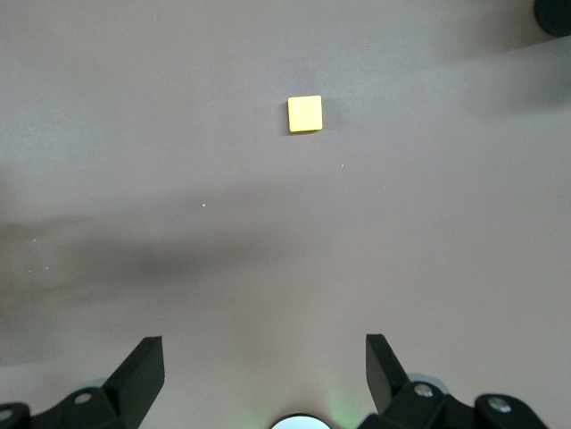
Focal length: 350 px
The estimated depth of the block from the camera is 51.1 cm.
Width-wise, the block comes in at 5.2 cm.
